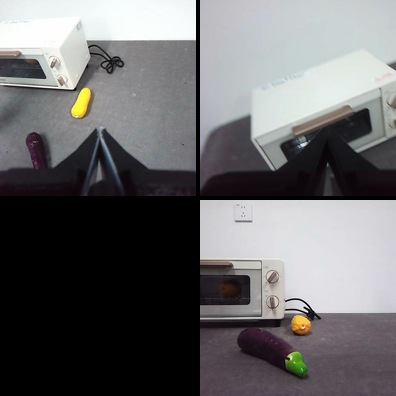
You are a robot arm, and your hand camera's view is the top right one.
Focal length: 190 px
Input: Should you shift left or right to be lined up with the oven seen at [315, 89]?
Output: left
Input: I'd like the distance from the camera to the oven seen at [315, 89]. Use millimetres. Leave out the unit.
Output: 477
